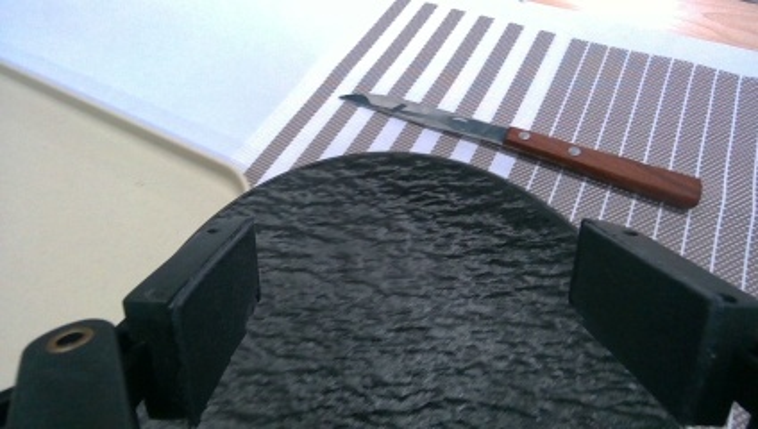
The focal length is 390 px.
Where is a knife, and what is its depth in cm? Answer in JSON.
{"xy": [658, 183], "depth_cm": 19.3}
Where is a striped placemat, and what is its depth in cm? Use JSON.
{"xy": [658, 109], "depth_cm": 23.2}
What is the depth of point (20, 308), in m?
0.191
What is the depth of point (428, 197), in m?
0.186
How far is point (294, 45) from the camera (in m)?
0.286
